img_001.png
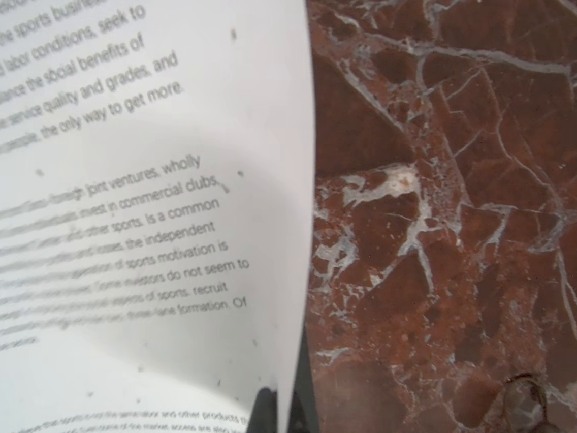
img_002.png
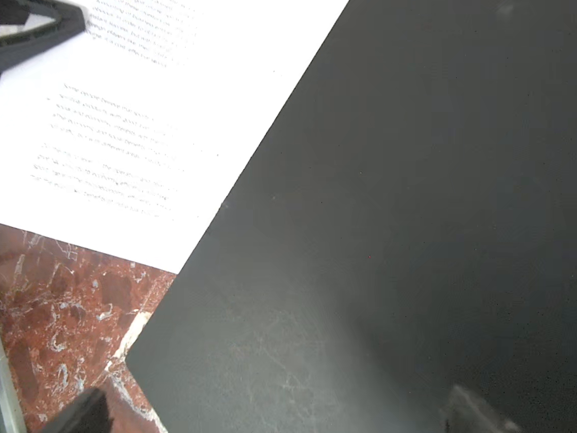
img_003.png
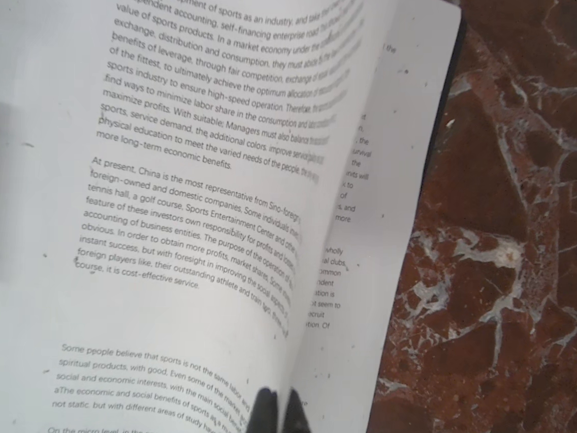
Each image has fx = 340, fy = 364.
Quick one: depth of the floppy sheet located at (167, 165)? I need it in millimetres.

153

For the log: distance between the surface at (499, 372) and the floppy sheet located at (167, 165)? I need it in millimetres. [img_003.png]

236

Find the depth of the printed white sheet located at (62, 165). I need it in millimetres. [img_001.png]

99

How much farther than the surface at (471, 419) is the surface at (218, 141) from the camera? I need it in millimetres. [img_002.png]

145

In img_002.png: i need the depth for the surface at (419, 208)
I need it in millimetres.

173

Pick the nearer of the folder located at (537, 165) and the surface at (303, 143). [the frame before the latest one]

folder located at (537, 165)

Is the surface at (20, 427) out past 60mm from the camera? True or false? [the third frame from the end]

true

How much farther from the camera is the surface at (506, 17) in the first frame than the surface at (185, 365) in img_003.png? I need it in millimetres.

52

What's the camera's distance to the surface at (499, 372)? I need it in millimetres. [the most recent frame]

231

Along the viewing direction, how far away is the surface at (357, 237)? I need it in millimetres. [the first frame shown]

202

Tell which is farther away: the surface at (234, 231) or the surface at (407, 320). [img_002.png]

surface at (234, 231)

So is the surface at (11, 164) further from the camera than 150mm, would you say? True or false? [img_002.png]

true

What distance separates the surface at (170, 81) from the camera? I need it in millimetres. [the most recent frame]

148

